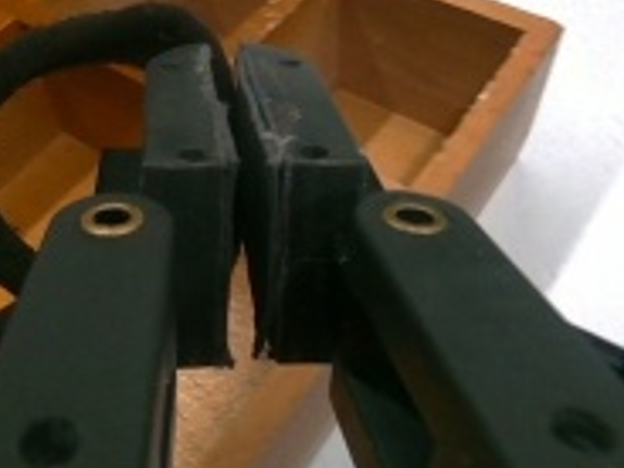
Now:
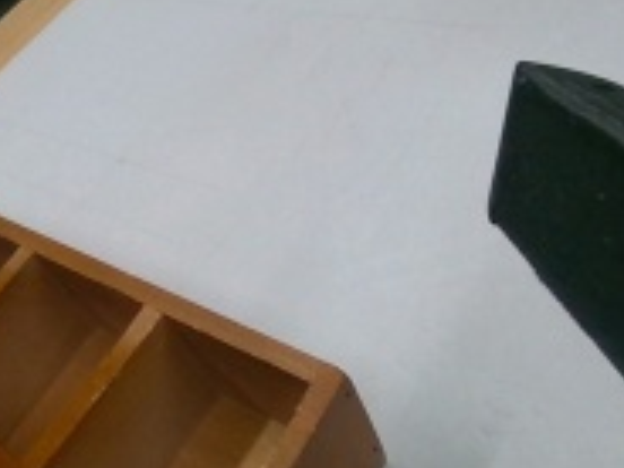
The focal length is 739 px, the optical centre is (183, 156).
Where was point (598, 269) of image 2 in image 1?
on the gripper
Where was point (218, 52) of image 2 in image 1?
out of view
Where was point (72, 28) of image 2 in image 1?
out of view
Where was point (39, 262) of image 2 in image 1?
out of view
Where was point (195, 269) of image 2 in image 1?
out of view
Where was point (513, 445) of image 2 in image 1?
out of view
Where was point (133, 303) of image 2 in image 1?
out of view
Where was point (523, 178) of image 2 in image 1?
on the gripper
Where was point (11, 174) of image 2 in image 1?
out of view
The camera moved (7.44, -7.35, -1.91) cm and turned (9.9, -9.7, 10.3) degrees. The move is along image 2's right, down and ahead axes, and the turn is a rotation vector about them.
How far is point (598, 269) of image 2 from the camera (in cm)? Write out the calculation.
Match in image 1: it moves with the camera, so can't triangulate
Depth by eye ≈ 8.5 cm
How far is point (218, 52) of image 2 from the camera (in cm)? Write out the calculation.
Match in image 1: out of view, so can't triangulate
Depth by eye ≈ 39.4 cm
